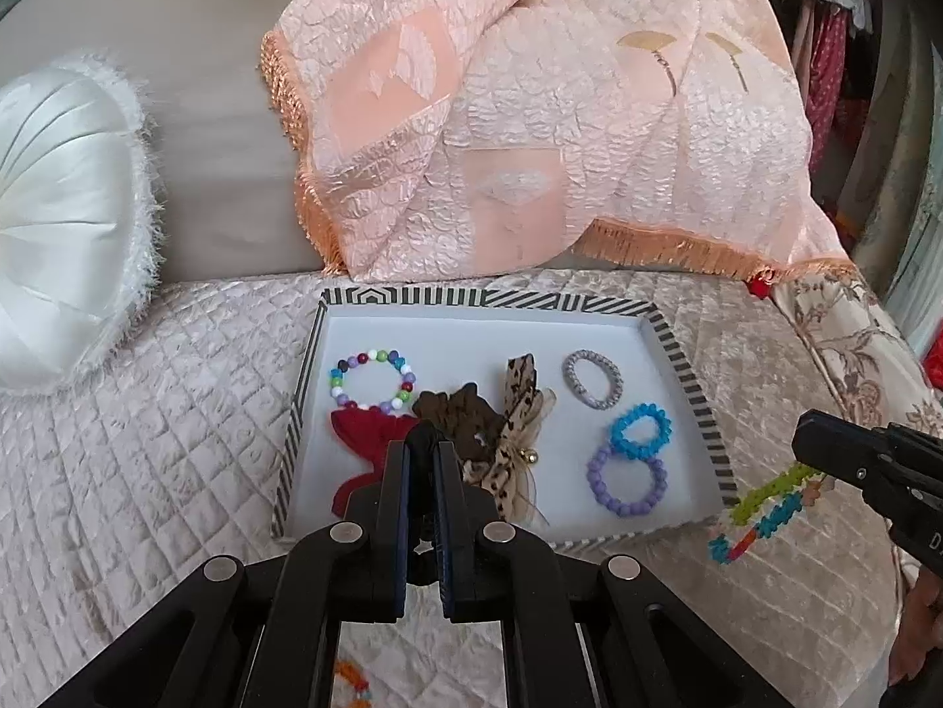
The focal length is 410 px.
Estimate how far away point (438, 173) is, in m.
0.381
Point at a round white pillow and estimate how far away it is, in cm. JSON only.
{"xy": [84, 256], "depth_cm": 26.7}
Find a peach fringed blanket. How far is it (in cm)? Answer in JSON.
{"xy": [486, 102], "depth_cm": 33.3}
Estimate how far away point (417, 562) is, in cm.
11.8
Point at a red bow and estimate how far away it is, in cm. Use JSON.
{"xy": [365, 431], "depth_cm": 28.0}
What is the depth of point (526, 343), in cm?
36.5
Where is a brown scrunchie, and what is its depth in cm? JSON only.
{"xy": [460, 414], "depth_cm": 29.1}
